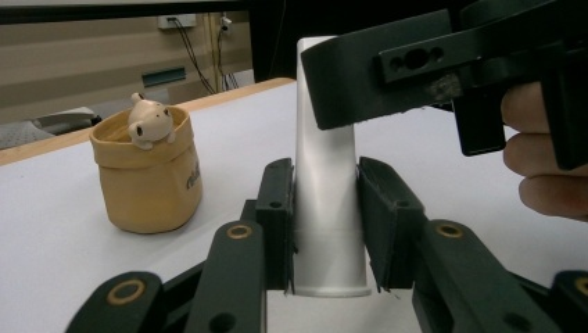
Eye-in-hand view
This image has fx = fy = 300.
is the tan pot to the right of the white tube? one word No
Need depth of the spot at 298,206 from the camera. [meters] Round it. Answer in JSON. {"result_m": 0.09}
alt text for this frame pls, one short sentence Black gripper jaws hold a white tube near a tan pot with a little animal figure on its rim.
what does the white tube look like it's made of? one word Plastic
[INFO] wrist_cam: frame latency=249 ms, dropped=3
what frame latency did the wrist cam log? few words 249 ms
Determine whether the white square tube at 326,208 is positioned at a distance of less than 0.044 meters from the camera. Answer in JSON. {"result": false}
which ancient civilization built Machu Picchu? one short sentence The Inca built Machu Picchu in the 15th century.
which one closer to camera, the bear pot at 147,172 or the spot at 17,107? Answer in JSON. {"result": "bear pot at 147,172"}
